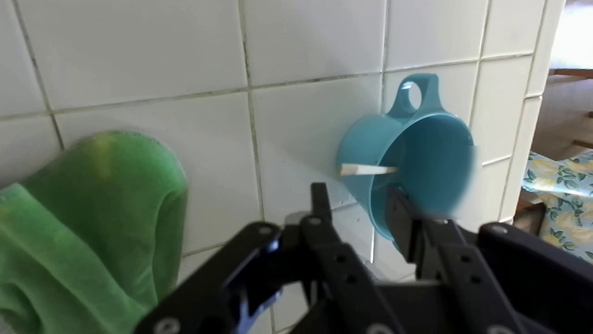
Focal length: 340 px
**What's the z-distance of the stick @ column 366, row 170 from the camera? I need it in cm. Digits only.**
22.2

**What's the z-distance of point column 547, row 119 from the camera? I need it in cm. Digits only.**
210.9

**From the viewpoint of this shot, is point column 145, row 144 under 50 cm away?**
yes

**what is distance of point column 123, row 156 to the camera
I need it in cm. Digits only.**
19.4

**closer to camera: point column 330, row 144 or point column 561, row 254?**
point column 561, row 254

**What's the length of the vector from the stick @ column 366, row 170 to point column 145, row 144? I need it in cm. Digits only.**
13.7

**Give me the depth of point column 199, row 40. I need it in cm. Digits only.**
20.2

